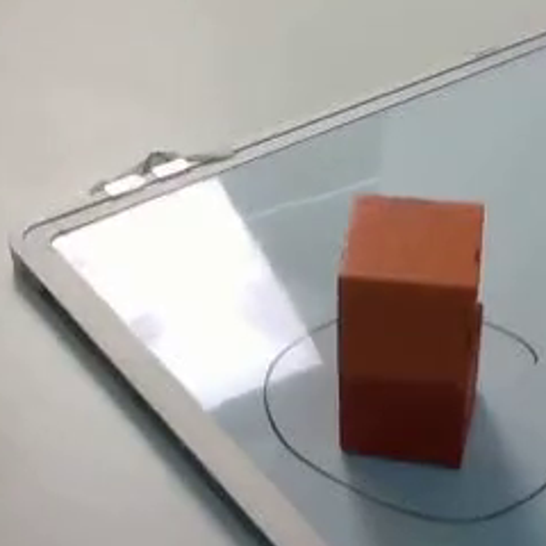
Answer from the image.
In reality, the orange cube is 2.0 inches wide.
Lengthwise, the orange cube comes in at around 4.1 inches.
